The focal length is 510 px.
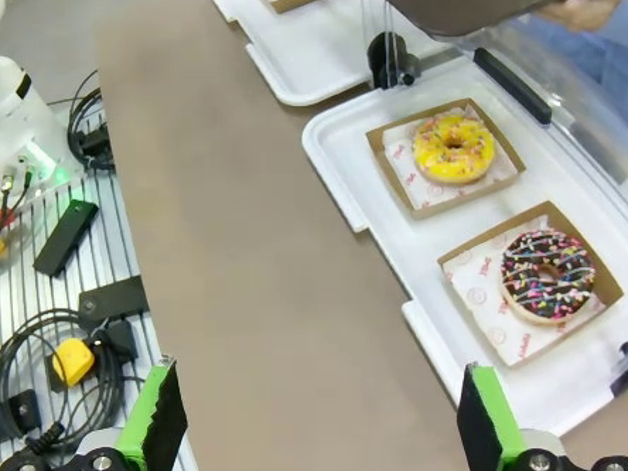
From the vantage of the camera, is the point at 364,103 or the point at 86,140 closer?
the point at 364,103

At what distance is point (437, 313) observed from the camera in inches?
18.88

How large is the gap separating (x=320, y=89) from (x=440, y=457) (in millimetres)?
489

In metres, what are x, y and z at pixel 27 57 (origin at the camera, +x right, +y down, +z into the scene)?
(-1.698, -1.064, 2.579)

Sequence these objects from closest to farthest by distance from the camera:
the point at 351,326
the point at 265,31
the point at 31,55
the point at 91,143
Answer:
the point at 351,326 < the point at 265,31 < the point at 91,143 < the point at 31,55

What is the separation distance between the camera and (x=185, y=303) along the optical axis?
0.547 metres

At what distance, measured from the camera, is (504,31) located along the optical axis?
0.422m

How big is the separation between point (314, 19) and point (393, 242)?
445 mm

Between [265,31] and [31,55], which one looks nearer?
[265,31]

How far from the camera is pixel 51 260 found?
0.789m

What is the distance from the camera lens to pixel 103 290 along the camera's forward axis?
73.8 cm

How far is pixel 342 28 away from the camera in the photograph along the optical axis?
752mm

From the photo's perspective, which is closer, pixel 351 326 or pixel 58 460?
pixel 351 326

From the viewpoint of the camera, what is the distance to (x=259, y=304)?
530mm

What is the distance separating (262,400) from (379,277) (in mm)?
171

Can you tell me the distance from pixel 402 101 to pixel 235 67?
0.280m

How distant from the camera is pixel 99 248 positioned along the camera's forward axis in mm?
808

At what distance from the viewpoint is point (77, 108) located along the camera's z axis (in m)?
0.960

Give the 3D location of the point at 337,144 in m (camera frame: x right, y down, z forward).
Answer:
(0.029, -0.110, 0.616)

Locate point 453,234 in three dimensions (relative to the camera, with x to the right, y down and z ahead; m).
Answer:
(0.147, -0.001, 0.526)

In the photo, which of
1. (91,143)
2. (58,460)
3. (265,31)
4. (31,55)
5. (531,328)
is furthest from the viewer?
(31,55)

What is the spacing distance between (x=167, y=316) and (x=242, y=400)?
0.135 metres

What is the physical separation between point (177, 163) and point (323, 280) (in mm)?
277
